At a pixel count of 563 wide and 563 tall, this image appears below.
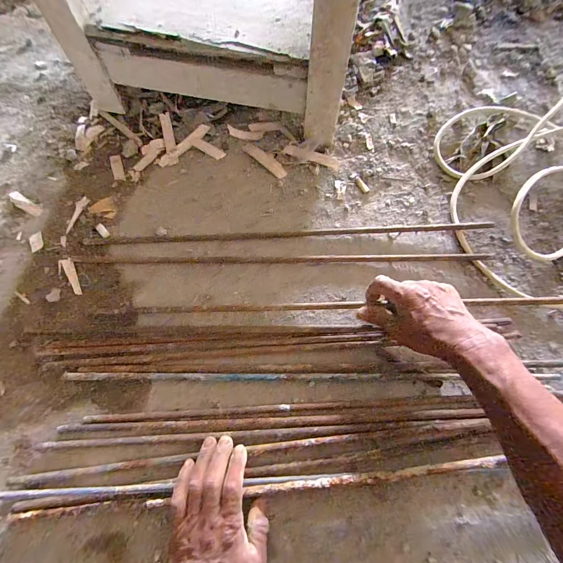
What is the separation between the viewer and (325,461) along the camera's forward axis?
0.375 metres

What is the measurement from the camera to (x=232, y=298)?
45.8 centimetres

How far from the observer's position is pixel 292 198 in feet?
1.721

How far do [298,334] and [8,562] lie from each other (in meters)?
0.423

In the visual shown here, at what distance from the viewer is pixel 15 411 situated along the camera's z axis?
412mm

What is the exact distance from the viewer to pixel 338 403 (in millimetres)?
398

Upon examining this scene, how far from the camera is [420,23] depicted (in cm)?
68.1

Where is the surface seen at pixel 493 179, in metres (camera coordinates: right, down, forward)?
(0.368, -0.176, 0.537)

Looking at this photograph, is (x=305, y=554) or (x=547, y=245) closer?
(x=305, y=554)

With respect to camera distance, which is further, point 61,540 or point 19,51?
point 19,51

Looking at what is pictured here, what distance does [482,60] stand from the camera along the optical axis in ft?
2.103

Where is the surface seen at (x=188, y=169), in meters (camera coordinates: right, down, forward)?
(-0.166, -0.199, 0.551)

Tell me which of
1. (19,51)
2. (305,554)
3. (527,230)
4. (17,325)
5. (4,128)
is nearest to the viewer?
(305,554)

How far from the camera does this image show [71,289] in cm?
47.5

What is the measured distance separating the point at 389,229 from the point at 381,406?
0.270 meters

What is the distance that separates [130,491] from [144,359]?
15.5 centimetres

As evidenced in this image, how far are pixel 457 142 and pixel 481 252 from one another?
21.3 centimetres

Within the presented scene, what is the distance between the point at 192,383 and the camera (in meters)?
0.415

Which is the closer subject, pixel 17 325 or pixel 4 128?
pixel 17 325

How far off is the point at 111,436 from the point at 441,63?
34.78 inches

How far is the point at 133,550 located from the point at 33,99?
2.583 ft

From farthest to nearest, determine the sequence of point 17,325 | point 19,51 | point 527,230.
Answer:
point 19,51
point 527,230
point 17,325

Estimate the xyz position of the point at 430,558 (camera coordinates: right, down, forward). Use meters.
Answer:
(0.167, 0.311, 0.348)
